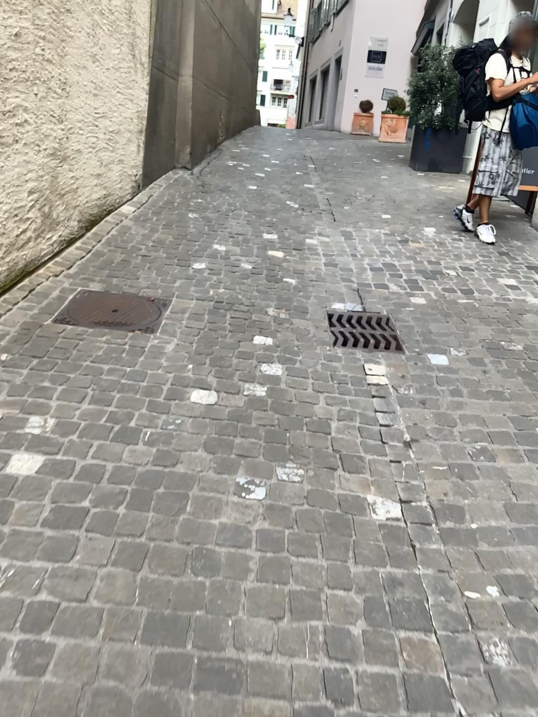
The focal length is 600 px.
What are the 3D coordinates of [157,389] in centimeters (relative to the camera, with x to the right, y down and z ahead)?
(-45, 16, 245)

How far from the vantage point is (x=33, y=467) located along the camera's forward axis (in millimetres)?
1907

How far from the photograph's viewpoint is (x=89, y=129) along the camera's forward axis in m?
3.97

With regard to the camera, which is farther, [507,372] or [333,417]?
[507,372]

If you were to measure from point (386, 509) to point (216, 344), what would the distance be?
126 centimetres

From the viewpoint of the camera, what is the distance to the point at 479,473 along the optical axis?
2.16m

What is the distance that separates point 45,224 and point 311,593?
8.74 ft

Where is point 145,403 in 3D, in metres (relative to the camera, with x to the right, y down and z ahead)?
(-0.48, 0.21, 2.34)

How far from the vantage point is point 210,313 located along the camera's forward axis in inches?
127

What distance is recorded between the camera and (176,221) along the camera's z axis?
4852 millimetres

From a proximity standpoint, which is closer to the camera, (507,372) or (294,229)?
(507,372)

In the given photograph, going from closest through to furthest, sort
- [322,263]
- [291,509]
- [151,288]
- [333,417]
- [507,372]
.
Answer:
[291,509] < [333,417] < [507,372] < [151,288] < [322,263]

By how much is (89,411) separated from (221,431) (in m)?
0.50

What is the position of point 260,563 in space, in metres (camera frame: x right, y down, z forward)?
(-0.02, 0.59, 1.67)

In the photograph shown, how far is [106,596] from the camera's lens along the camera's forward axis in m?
1.50

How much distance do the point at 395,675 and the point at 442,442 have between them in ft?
3.52

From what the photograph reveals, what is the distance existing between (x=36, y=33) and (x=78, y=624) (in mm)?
2956

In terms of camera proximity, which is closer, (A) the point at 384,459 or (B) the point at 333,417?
(A) the point at 384,459

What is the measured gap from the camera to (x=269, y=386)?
8.43ft

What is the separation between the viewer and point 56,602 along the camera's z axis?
1.47 m

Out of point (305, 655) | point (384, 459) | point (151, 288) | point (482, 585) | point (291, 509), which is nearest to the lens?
point (305, 655)

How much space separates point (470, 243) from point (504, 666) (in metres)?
3.99

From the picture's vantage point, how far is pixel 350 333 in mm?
3197
